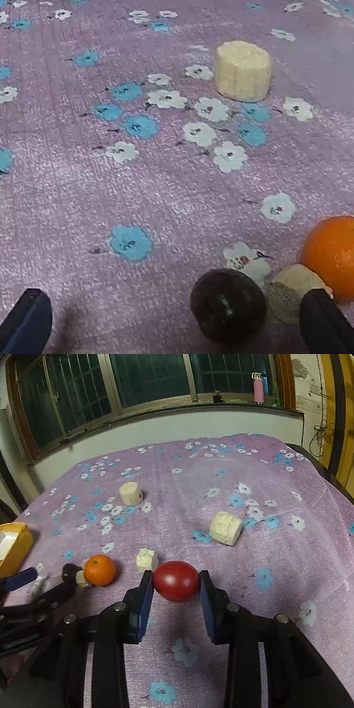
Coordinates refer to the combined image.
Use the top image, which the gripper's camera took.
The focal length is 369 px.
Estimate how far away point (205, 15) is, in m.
0.331
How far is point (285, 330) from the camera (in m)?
0.126
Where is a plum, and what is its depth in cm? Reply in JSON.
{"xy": [228, 306], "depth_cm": 11.5}
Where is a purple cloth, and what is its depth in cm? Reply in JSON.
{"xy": [179, 160], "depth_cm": 18.6}
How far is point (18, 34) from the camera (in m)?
0.300
